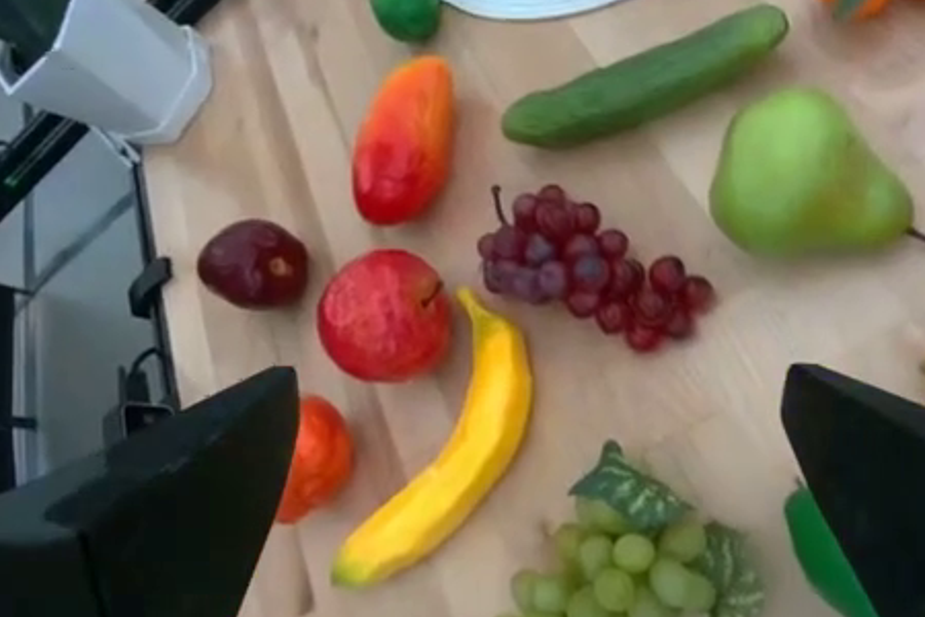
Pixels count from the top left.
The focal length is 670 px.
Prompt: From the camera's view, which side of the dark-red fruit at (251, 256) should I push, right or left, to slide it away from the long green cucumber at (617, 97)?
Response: Right

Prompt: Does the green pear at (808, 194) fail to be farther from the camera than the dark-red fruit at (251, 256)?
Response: Yes

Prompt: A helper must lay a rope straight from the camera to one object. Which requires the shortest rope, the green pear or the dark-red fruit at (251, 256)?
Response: The green pear

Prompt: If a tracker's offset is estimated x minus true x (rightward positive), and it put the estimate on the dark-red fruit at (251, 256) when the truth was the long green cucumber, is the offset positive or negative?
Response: Negative

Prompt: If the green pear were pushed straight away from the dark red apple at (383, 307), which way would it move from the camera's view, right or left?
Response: Right

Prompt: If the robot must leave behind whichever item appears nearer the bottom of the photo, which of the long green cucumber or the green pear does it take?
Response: The long green cucumber

